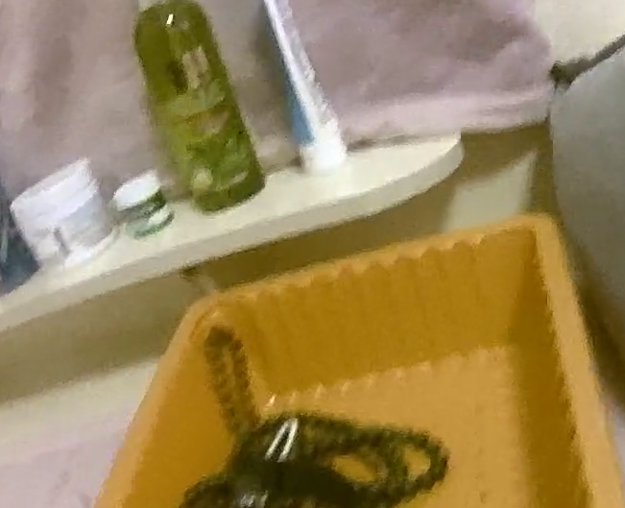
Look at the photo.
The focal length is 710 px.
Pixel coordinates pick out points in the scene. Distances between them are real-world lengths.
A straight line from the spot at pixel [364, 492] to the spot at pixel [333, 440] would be 2.1 inches long.
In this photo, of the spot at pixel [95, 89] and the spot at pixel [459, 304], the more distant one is the spot at pixel [95, 89].
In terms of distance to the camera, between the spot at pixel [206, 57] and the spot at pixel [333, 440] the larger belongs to the spot at pixel [206, 57].
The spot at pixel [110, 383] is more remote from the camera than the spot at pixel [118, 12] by 3.5 inches.
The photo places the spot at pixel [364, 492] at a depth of 11.4 inches.
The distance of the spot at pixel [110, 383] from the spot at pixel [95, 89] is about 8.5 inches.
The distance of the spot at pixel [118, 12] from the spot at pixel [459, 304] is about 11.3 inches.
